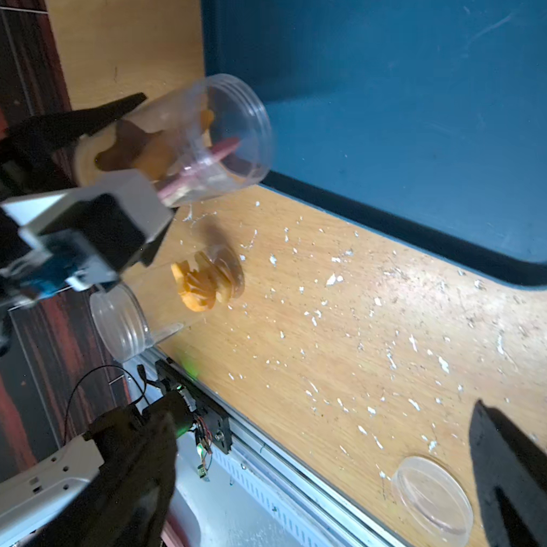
* **lateral correction for the dark blue plastic tray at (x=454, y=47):** Right
* **fingers to the dark blue plastic tray forward along the gripper's pointing direction:** 15.0 centimeters
* **gripper-frame up/down to the dark blue plastic tray:** Up 8.1 centimeters
